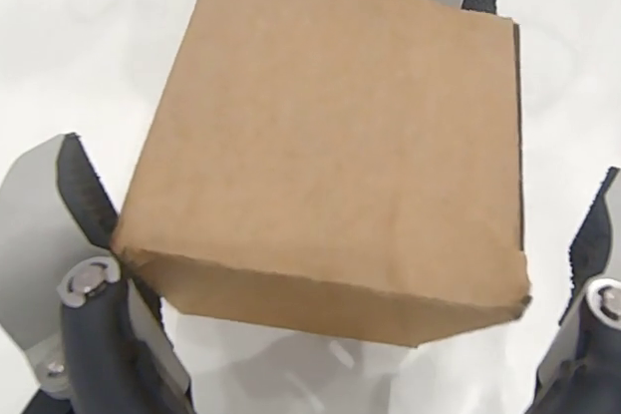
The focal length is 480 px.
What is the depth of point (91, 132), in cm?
17.4
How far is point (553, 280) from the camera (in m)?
0.185
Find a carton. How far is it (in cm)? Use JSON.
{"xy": [349, 113], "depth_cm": 10.4}
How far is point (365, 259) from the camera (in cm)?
9.0
